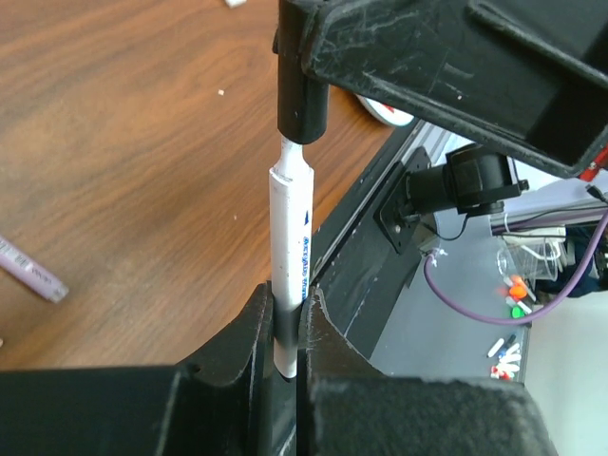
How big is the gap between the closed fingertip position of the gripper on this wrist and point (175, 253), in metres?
0.152

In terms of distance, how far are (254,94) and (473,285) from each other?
1.704 feet

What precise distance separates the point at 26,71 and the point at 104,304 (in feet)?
0.482

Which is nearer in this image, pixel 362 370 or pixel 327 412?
pixel 327 412

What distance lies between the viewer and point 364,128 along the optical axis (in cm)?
49.0

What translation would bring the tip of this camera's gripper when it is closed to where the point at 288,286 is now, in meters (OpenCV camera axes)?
(0.001, -0.007, -0.029)

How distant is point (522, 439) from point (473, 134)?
3.08 inches

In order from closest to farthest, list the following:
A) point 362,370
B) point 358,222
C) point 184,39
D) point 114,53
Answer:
point 362,370 → point 114,53 → point 184,39 → point 358,222

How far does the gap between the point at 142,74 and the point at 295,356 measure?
269 millimetres

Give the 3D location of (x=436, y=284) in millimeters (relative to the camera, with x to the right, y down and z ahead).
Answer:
(191, 80, 557)

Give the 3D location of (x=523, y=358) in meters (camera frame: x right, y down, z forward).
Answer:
(0.465, 0.277, 0.796)

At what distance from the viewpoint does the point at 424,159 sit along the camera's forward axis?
0.587m

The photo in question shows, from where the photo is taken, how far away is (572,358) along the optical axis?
235.1 centimetres

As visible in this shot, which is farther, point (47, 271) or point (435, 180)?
point (435, 180)

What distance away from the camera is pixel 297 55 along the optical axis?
0.077 m

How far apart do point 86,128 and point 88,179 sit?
0.110 feet

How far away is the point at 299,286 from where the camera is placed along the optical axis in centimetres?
12.1

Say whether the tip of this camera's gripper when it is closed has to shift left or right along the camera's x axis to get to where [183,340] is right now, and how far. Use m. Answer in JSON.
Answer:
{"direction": "left", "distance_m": 0.082}

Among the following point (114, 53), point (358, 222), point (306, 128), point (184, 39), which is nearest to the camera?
point (306, 128)

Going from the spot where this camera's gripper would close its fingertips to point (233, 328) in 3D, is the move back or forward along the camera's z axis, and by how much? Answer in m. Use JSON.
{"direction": "back", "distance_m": 0.051}

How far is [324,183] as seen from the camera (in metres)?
0.410

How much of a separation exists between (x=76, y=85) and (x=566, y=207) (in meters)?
0.796

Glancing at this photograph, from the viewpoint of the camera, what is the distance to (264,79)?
1.202 feet

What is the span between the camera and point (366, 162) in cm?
48.2

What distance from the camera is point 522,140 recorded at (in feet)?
0.329

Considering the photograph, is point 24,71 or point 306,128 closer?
point 306,128

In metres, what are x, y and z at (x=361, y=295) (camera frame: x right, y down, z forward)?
(0.058, 0.073, 0.417)
